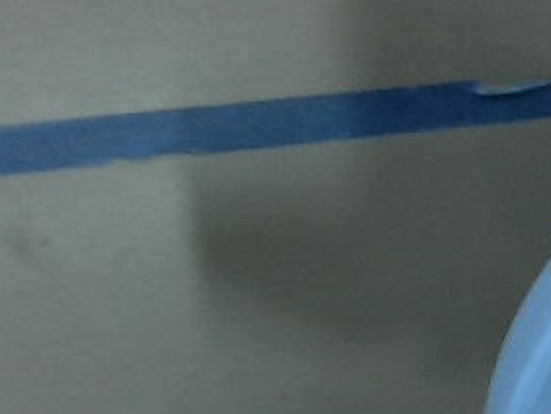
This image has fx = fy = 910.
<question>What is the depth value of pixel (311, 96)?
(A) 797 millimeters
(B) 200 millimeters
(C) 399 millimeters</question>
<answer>(B) 200 millimeters</answer>
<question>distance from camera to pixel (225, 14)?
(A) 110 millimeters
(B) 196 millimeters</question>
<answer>(B) 196 millimeters</answer>
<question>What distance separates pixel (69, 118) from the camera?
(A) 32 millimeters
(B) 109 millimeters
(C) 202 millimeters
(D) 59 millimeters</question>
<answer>(C) 202 millimeters</answer>
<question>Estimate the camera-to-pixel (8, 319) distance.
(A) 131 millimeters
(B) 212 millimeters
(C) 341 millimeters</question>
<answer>(B) 212 millimeters</answer>
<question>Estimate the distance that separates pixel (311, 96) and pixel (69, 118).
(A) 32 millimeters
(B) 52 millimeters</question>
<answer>(B) 52 millimeters</answer>
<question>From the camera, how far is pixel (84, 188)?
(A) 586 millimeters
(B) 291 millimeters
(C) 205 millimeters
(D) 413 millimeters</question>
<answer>(C) 205 millimeters</answer>
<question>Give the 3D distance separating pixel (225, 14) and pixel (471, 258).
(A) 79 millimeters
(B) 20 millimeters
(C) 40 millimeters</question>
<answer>(A) 79 millimeters</answer>
